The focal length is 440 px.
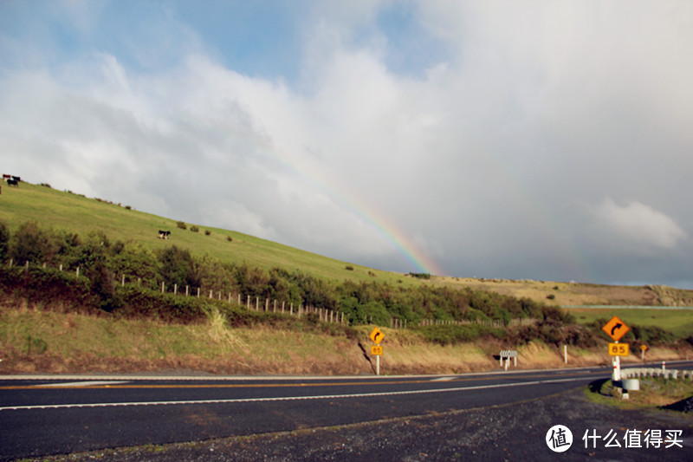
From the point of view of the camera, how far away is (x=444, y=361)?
127ft

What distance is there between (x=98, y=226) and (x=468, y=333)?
42303 mm

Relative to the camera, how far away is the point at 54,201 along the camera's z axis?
5819 centimetres

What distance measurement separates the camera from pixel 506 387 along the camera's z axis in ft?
74.8

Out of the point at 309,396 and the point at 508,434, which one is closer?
the point at 508,434

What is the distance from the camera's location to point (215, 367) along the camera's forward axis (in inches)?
910

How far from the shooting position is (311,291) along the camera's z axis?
41344mm

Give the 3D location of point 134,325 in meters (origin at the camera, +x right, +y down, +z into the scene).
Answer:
(-11.50, 5.13, 23.88)

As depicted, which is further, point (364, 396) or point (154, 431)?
point (364, 396)

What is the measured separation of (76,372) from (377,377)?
624 inches

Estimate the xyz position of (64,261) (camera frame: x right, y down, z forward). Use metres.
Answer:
(-18.99, 2.04, 29.61)

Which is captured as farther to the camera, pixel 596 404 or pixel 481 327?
pixel 481 327

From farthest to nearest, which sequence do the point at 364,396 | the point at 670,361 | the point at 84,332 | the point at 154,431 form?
1. the point at 670,361
2. the point at 84,332
3. the point at 364,396
4. the point at 154,431

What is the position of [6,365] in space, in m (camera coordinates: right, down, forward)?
(-13.27, 5.24, 17.16)

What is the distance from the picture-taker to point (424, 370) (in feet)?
113

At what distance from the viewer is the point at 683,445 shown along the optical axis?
8.97 m

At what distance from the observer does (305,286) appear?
42.4 metres

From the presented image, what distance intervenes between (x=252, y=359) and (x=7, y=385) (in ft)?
46.2

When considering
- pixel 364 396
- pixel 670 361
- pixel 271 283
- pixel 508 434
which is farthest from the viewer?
pixel 670 361

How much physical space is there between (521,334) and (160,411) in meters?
50.1

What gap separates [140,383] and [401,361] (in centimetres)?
2231

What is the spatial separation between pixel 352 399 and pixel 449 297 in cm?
5005

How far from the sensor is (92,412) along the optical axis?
9.46 m
